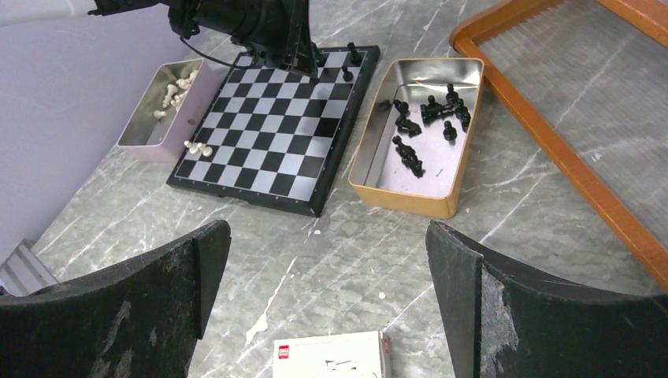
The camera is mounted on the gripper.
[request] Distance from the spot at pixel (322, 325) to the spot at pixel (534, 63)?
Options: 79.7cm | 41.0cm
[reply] 41.0cm
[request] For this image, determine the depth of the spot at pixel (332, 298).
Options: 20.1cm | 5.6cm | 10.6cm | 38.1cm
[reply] 38.1cm
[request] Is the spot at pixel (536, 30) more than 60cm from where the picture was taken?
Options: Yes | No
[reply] No
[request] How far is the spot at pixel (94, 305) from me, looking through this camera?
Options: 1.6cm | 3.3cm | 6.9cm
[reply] 6.9cm
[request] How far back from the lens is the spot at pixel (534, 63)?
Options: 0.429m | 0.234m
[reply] 0.429m
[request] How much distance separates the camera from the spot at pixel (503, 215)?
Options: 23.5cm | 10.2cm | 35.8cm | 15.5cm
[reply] 35.8cm
